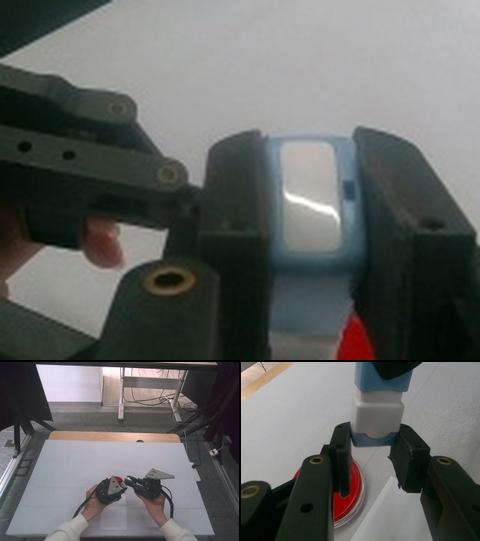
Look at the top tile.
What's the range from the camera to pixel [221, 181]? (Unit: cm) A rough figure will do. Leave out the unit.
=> 9
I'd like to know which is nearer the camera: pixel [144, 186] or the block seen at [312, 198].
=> block seen at [312, 198]
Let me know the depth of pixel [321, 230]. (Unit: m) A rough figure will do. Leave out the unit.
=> 0.09
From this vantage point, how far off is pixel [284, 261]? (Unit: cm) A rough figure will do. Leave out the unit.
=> 9
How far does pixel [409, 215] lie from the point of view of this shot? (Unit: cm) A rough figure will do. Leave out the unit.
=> 8
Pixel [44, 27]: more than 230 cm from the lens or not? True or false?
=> False.
